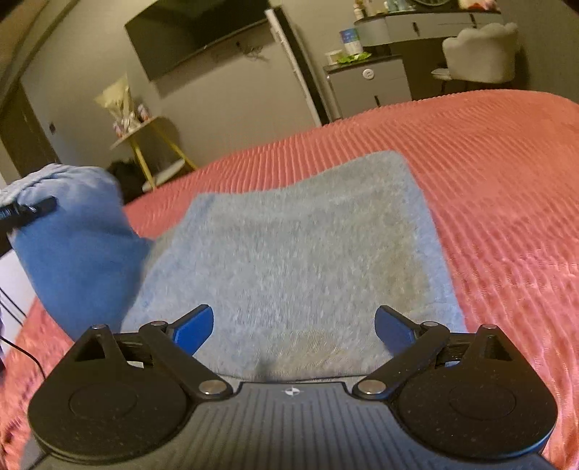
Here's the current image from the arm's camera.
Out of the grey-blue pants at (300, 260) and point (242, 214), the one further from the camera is point (242, 214).
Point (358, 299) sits 19.3 centimeters from the camera.
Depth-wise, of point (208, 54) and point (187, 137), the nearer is point (208, 54).
